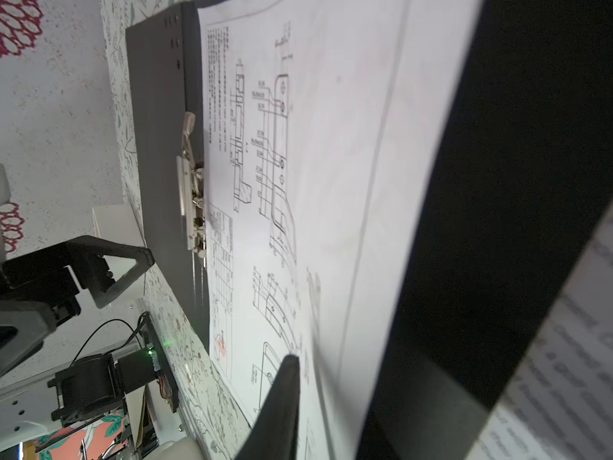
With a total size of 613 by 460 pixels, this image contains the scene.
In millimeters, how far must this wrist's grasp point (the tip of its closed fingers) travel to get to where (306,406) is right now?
81

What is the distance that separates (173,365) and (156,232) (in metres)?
0.23

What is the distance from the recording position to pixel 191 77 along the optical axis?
20.4 cm

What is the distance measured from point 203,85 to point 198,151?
0.155 feet

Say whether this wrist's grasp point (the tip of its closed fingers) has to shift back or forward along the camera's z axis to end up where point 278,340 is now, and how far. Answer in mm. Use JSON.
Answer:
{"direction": "forward", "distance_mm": 74}

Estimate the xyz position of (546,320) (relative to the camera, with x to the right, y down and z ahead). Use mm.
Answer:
(64, 23, 66)

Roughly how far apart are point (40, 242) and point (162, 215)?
0.47m

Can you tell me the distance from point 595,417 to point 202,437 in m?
0.46

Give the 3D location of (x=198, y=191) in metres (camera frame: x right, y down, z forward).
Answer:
(-0.087, -0.029, 0.212)

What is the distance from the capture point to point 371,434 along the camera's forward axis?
6.1 centimetres

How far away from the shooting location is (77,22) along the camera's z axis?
19.08 inches

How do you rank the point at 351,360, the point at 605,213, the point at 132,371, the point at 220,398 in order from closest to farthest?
the point at 605,213, the point at 351,360, the point at 220,398, the point at 132,371

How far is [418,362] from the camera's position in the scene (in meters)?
0.10

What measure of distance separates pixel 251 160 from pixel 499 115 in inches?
4.85

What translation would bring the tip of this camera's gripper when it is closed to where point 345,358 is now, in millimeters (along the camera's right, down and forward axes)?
(16, 9, 29)

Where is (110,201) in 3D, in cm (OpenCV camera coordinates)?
(-47.3, -6.6, 64.3)

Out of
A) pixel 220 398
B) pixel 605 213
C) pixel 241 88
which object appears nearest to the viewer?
pixel 605 213

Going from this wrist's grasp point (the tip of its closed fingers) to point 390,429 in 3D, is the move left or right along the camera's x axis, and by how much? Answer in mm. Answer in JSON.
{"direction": "right", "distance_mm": 34}

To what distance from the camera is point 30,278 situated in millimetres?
214

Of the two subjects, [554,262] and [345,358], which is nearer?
[554,262]

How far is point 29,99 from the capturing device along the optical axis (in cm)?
49.1

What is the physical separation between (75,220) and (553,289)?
0.81 meters

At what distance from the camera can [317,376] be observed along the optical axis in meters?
0.14

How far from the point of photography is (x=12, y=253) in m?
0.57

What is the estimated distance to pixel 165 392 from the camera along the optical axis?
503 millimetres

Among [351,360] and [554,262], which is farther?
[351,360]
